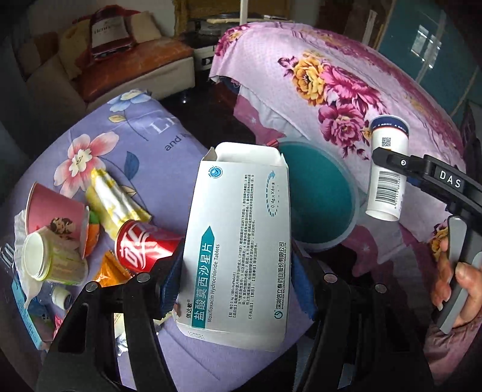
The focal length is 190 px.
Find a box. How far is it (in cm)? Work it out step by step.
Pixel: (241, 241)
Opposite edges: (186, 237), (290, 253)
Size in pixels = sqrt((290 - 186)**2 + (253 - 237)**2) = 105 px
Actual size ~ 5.9 cm
Distance from the camera = focal length * actual size / size in pixels = 190 * 5.9 / 105 = 10.7 cm
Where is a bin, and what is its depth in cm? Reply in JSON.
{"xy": [319, 196], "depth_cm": 44.4}
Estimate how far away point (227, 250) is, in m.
0.10
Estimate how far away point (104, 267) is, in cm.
16.8
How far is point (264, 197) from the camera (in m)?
0.11
